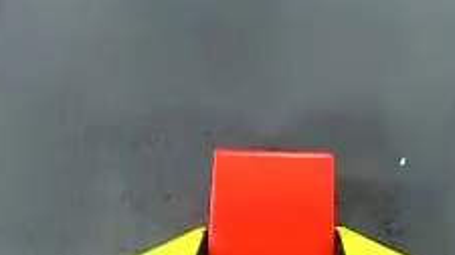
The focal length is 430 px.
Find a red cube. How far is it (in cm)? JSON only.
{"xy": [269, 195], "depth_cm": 10.2}
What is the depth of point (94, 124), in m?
0.135
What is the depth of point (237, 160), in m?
0.104
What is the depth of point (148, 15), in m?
0.156
